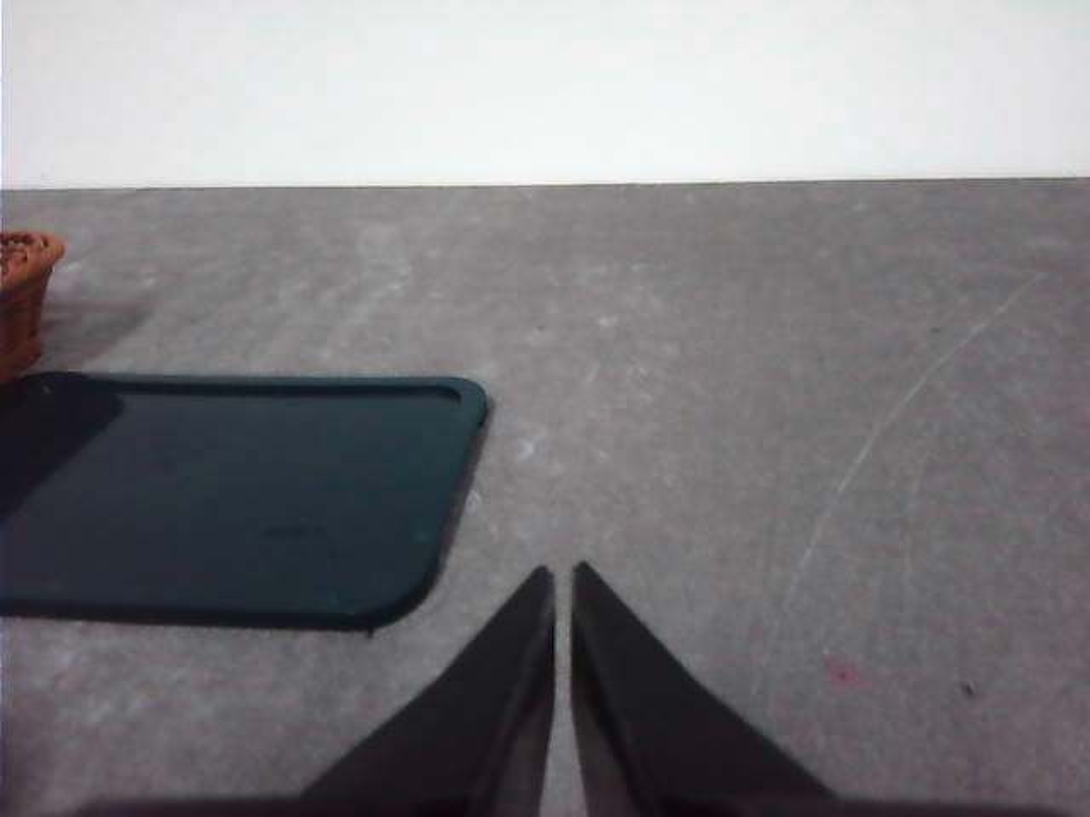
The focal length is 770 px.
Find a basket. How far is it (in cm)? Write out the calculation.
Pixel: (31, 251)
Opposite edges: (32, 232), (32, 363)
Apparent span = 363 − 232 = 131 px
Real span ≈ 7.6 cm
Distance = focal length × real span / apparent span = 770 × 7.6 / 131 = 44.7 cm
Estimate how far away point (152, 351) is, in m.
0.461
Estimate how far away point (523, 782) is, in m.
0.090
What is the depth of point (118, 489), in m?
0.344
